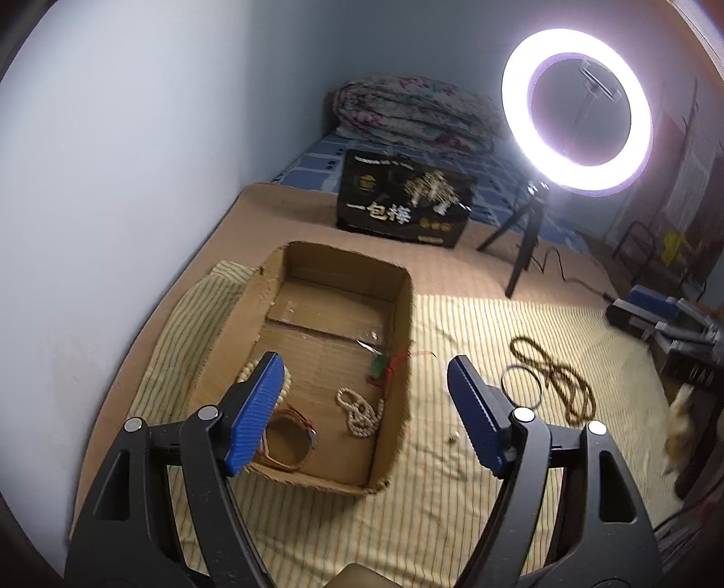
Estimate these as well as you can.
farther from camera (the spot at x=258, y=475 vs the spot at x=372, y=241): The spot at x=372, y=241
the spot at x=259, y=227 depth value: 47.0 centimeters
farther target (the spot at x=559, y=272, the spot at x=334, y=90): The spot at x=334, y=90
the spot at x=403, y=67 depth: 106.2 centimeters
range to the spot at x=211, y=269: 37.3 centimeters
